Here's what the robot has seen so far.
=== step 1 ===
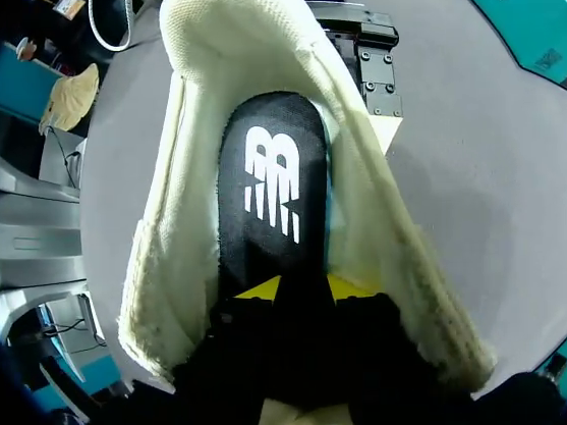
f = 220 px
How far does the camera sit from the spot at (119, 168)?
19.2 cm
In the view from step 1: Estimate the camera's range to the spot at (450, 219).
11.6 cm
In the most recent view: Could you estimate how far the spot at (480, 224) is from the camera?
10.9 cm
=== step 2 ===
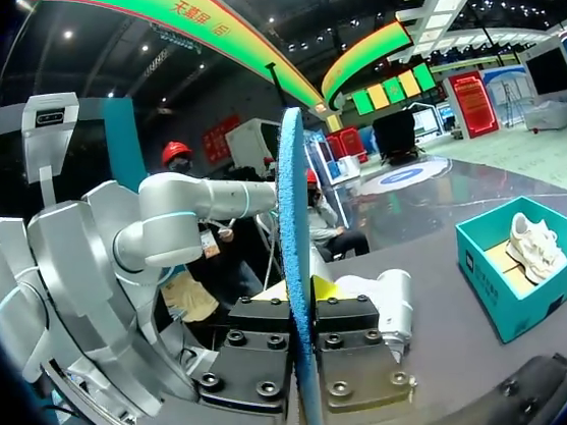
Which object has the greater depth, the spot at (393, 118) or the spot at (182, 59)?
the spot at (393, 118)
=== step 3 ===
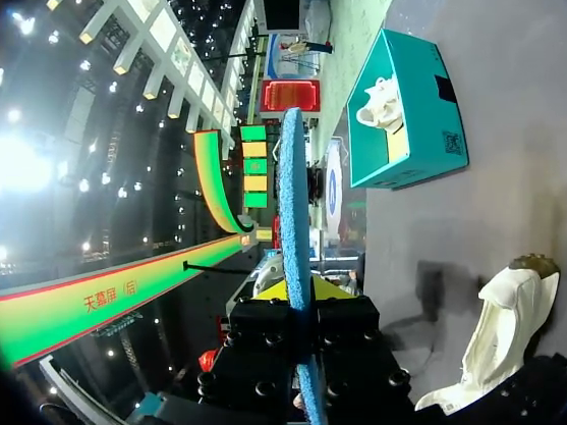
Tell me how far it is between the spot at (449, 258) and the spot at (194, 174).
831.7 cm
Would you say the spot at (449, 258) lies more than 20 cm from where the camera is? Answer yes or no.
yes
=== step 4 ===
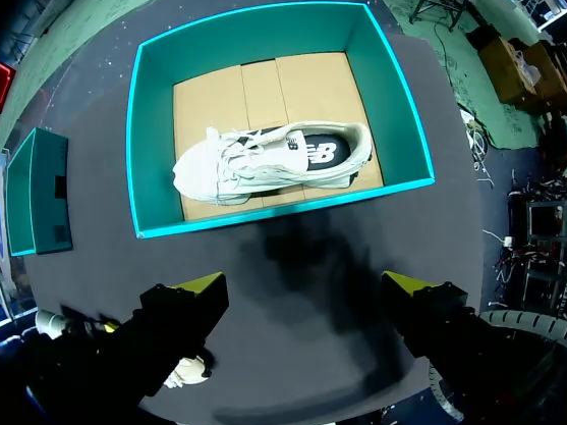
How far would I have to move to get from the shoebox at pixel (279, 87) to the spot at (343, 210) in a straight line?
24.7 cm
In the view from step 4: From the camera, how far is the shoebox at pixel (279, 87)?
34.1 cm
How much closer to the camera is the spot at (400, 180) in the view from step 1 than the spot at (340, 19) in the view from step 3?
327.8 cm
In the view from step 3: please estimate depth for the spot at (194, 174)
762.9 cm
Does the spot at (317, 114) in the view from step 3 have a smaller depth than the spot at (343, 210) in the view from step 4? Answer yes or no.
no
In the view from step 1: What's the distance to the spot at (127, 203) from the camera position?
18.5 cm
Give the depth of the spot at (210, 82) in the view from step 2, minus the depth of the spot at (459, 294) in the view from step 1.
633.5 cm
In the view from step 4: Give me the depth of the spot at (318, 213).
35.5 cm
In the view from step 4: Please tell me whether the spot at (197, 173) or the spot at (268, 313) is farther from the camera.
the spot at (268, 313)
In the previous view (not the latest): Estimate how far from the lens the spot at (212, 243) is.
797.1 cm
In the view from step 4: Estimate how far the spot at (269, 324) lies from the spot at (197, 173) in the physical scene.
28.6 cm
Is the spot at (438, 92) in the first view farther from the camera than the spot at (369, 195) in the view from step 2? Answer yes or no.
no
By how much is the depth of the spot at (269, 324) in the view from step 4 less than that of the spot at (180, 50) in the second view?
406.2 cm
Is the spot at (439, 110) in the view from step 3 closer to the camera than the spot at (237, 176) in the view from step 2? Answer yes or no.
yes
